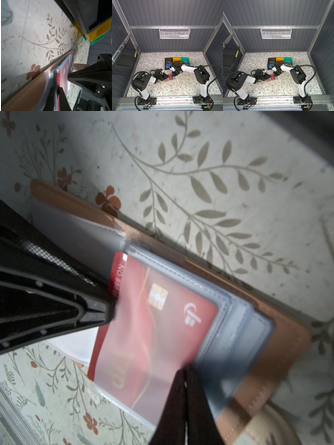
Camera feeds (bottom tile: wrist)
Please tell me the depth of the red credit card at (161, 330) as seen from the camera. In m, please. 0.094 metres from the camera.
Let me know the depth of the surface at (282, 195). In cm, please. Maybe 6.2 centimetres.
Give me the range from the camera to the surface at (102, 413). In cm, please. Roughly 15.6 centimetres.
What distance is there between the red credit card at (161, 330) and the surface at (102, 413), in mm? About 109 millimetres, straight-line.
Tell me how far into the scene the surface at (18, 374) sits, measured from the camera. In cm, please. I'd estimate 21.9 centimetres.
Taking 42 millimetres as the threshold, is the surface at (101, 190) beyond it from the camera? yep
